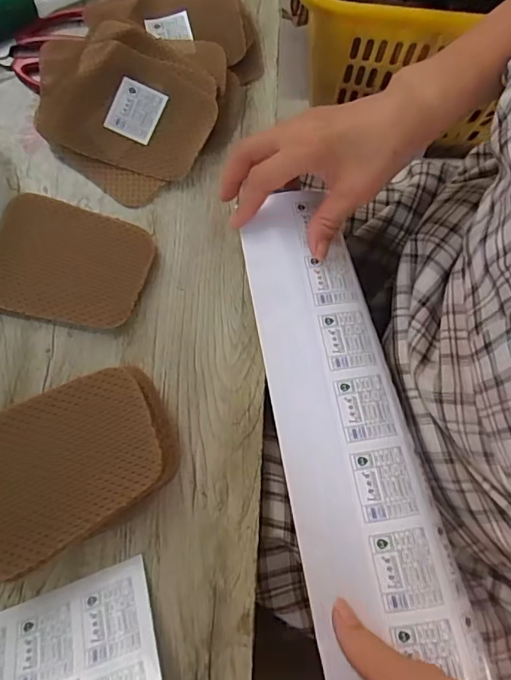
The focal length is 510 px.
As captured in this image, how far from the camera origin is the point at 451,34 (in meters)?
0.67

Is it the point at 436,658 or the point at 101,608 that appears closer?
the point at 436,658

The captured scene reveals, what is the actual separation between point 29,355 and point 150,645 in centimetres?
20.5

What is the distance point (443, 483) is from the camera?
35.0 cm

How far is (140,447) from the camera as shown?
0.34 m

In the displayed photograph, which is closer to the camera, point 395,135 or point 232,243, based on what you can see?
point 395,135

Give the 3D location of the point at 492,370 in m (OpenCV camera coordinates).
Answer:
(0.117, 0.012, 0.261)

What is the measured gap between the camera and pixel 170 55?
16.18 inches

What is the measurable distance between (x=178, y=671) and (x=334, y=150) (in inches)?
13.42

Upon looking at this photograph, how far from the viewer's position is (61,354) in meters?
0.38

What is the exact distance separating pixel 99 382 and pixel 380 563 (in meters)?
0.21

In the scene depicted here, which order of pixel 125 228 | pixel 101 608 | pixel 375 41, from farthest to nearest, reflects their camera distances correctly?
pixel 375 41 > pixel 125 228 > pixel 101 608

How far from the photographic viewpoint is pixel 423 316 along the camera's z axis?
354mm

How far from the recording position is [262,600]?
15.21 inches

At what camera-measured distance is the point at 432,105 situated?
30.9 cm

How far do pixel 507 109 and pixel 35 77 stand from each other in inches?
16.19

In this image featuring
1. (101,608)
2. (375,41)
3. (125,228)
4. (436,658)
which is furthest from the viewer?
(375,41)

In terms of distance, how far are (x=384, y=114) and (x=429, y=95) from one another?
1.18 inches

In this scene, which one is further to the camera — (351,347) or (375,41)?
(375,41)

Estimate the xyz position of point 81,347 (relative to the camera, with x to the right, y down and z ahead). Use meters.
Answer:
(-0.132, 0.002, 0.384)

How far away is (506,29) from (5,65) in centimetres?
43.2

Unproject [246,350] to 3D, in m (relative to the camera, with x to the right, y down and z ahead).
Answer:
(-0.008, 0.004, 0.386)

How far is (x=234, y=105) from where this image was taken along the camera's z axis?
43.2 centimetres
